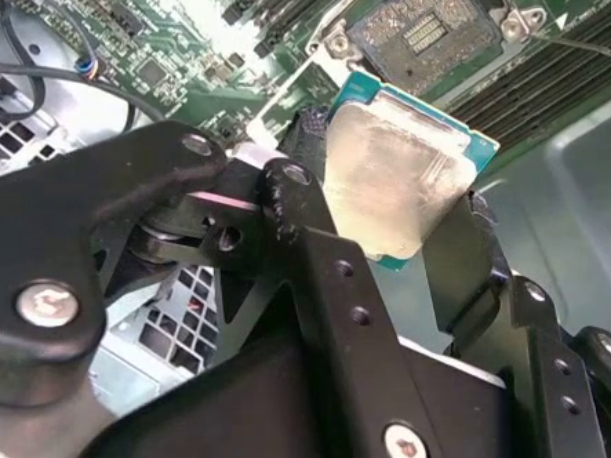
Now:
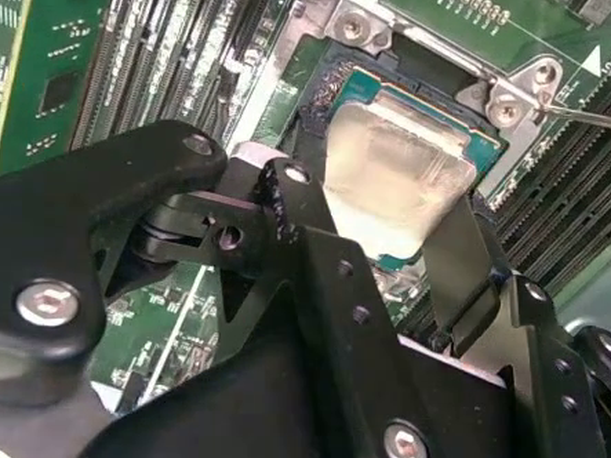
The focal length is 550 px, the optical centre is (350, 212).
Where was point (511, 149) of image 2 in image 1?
[504, 54]
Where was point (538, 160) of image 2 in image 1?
[515, 68]
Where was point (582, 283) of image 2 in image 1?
[508, 159]
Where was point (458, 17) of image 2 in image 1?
out of view
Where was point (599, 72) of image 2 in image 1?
[562, 28]
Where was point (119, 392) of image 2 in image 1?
hidden
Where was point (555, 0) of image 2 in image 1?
out of view
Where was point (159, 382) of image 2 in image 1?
hidden
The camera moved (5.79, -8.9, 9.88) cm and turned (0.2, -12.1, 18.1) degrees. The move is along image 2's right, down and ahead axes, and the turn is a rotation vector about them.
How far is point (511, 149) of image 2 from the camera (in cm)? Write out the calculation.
In image 1: (504, 54)
Lens distortion: small
Corrected for the turn = (504, 54) rotated by (-0.2, 12.1, -18.1) degrees = (573, -18)
Parallax in y = -18 − 149 = -167 px
Pixels from centre = -18 − 212 = -230 px
Depth = (focal length × move down − pixels from centre × move ahead) / parallax = (550 × (-8.9) − (-230) × 9.88) / (-167) = (-4895 − (-2272.4)) / (-167) = -2622.6 / (-167) = 15.7 cm
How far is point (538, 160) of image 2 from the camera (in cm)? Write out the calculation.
In image 1: (515, 68)
Lens distortion: small
Corrected for the turn = (515, 68) rotated by (-0.2, 12.1, -18.1) degrees = (590, -8)
Parallax in y = -8 − 160 = -168 px
Pixels from centre = -8 − 212 = -220 px
Depth = (focal length × move down − pixels from centre × move ahead) / parallax = (550 × (-8.9) − (-220) × 9.88) / (-168) = (-4895 − (-2173.6)) / (-168) = -2721.4 / (-168) = 16.2 cm
